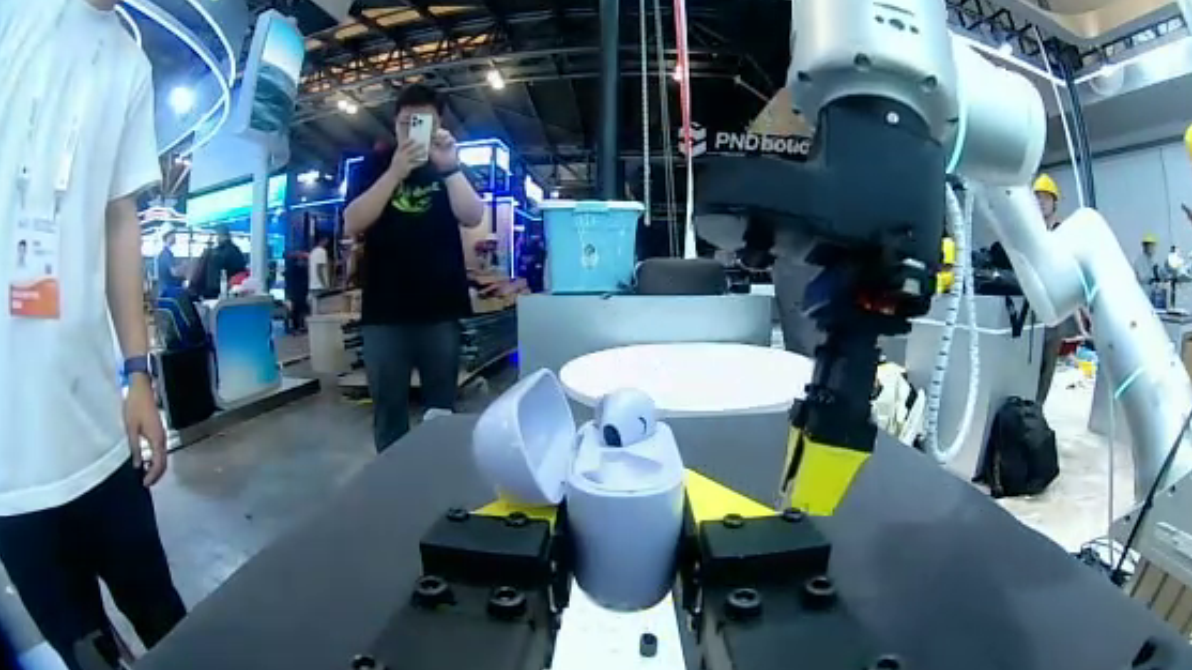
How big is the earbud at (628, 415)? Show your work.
True size ≈ 1.4 cm
Endpoints: (597, 423), (656, 409)
Size in the image = sqrt((656 - 597)^2 + (423 - 409)^2) = 61 px
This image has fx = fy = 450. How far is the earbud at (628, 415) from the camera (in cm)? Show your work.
Depth = focal length * true size / size in the image = 450 * 1.4 / 61 = 10.3 cm
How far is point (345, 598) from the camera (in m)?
0.221
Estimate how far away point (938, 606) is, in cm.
19.5
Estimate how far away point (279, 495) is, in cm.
137.8
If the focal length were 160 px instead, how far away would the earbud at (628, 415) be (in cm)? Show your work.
Depth = focal length * true size / size in the image = 160 * 1.4 / 61 = 3.7 cm
